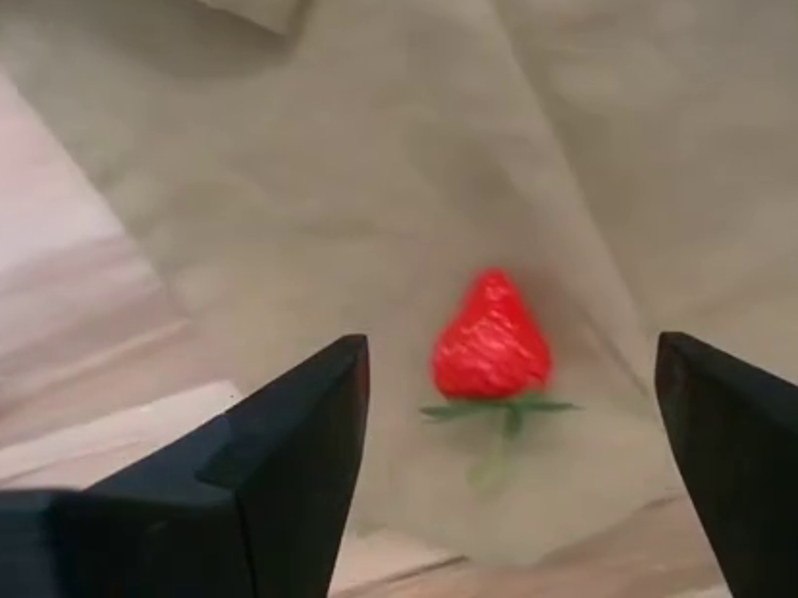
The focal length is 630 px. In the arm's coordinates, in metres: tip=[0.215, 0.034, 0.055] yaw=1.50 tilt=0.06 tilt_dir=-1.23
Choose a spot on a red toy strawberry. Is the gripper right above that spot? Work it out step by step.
Red toy strawberry: at (490, 353)
Going straight down, the gripper lands at: (515, 235)
Offset right in the image ≈ -0.006 m
Offset up in the image ≈ -0.027 m
Image right, in the arm's axes = (cos(yaw), sin(yaw)) = (cos(1.50), sin(1.50)) = (0.071, 0.997)
Image up, in the arm's axes = (-sin(yaw), cos(yaw)) = (-0.997, 0.071)
Move = offset right × image right + offset up × image up = -0.006 × (0.071, 0.997) + (-0.027) × (-0.997, 0.071) = (0.026, -0.008) m
Target = tip + move = (0.215, 0.034) + (0.026, -0.008) = (0.241, 0.026) m
Distance to move = √(0.026² + (-0.008)²) = 0.027 m
Lined up (within 0.02 m)? 0.027 ≥ 0.02, so no
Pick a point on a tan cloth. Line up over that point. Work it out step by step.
Tan cloth: at (687, 107)
Going straight down, the gripper lands at: (515, 235)
Offset right in the image ≈ 0.042 m
Offset up in the image ≈ 0.032 m
Image right, in the arm's axes = (cos(yaw), sin(yaw)) = (cos(1.50), sin(1.50)) = (0.071, 0.997)
Image up, in the arm's axes = (-sin(yaw), cos(yaw)) = (-0.997, 0.071)
Move = offset right × image right + offset up × image up = 0.042 × (0.071, 0.997) + 0.032 × (-0.997, 0.071) = (-0.029, 0.044) m
Target = tip + move = (0.215, 0.034) + (-0.029, 0.044) = (0.186, 0.078) m
Distance to move = √((-0.029)² + 0.044²) = 0.053 m
Lined up already (within 0.02 m)? 0.053 ≥ 0.02, so no
